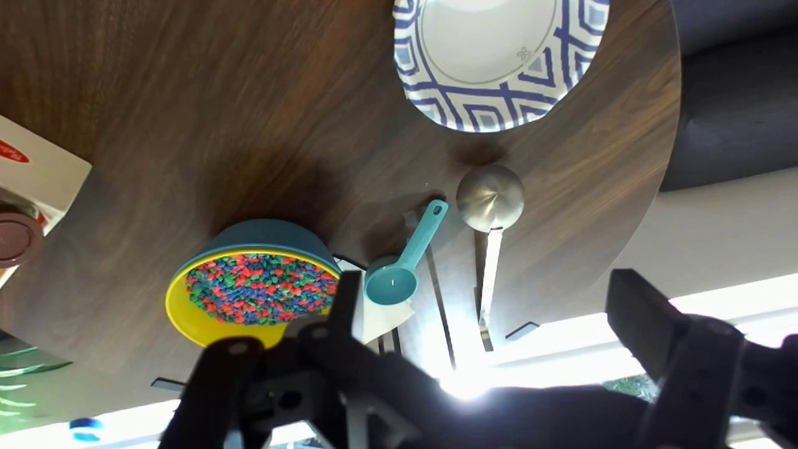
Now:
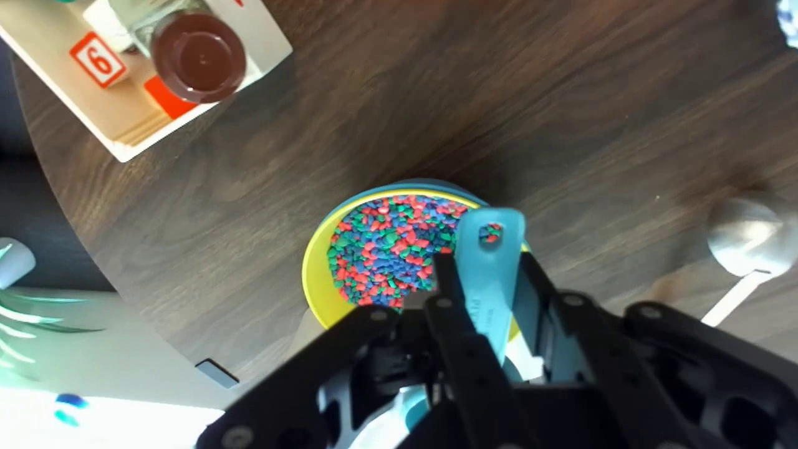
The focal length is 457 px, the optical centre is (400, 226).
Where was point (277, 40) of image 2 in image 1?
[72, 168]
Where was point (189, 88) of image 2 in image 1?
[2, 263]
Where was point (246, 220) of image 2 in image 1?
[128, 282]
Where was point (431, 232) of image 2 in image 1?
[262, 261]
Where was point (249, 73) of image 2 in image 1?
[51, 217]
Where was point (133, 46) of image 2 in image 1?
out of view
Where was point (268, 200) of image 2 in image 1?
[137, 265]
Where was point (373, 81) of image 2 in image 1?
[168, 168]
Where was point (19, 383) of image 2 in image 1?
[28, 426]
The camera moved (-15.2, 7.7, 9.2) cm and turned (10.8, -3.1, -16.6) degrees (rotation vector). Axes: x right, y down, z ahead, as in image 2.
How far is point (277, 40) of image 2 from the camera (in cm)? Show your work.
Match in image 1: (72, 168)
Lens distortion: small
Corrected for the turn = (72, 168) rotated by (-10.8, 3.1, 16.6) degrees = (131, 171)
Disparity in x = 131 - 277 = -146 px
Pixels from centre = 131 - 400 = -269 px
Depth = (focal length · move right - pixels from centre · move ahead) / disparity = (457 · (-15.2) - (-269) · 9.2) / (-146) = (-6946.4 - (-2474.8)) / (-146) = -4471.6 / (-146) = 30.6 cm
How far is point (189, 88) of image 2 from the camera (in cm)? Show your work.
Match in image 1: (2, 263)
Lens distortion: small
Corrected for the turn = (2, 263) rotated by (-10.8, 3.1, 16.6) degrees = (34, 237)
Disparity in x = 34 - 189 = -155 px
Pixels from centre = 34 - 400 = -366 px
Depth = (focal length · move right - pixels from centre · move ahead) / disparity = (457 · (-15.2) - (-366) · 9.2) / (-155) = (-6946.4 - (-3367.2)) / (-155) = -3579.2 / (-155) = 23.1 cm
